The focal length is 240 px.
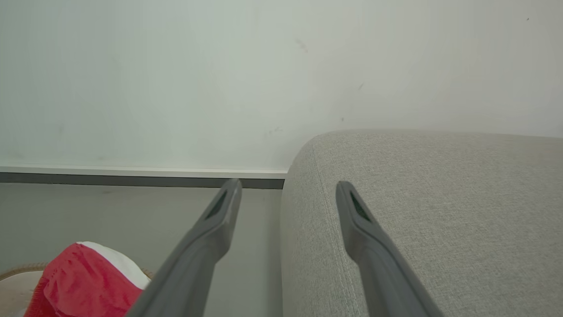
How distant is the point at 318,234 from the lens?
0.269 m

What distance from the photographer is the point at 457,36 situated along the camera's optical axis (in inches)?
21.69

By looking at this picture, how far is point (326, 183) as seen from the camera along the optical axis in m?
0.318

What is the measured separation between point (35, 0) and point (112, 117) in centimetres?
27.8

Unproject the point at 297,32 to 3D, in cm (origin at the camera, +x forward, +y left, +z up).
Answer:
(55.0, -3.5, 28.0)

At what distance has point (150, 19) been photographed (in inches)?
20.87

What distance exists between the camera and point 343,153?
35.5 cm

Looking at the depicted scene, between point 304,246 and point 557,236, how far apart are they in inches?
9.88

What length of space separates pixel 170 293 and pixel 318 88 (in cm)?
61.0

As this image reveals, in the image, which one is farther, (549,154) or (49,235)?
(49,235)

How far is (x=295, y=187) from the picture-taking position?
0.375 meters

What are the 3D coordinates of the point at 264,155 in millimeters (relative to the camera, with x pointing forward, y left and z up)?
(729, 50, 8)

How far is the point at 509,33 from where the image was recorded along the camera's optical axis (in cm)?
54.2

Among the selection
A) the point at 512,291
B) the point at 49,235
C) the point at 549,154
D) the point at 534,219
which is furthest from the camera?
the point at 49,235

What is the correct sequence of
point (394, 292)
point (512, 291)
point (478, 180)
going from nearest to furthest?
1. point (394, 292)
2. point (512, 291)
3. point (478, 180)

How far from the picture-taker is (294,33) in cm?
55.1

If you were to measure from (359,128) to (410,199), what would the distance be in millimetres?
450

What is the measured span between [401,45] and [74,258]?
763mm

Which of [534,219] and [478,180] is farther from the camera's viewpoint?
[478,180]

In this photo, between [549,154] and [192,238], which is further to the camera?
[549,154]

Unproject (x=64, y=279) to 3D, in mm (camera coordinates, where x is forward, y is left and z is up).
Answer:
(349, 325, -180)

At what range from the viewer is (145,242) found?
0.606 metres

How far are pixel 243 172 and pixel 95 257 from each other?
1.416 feet
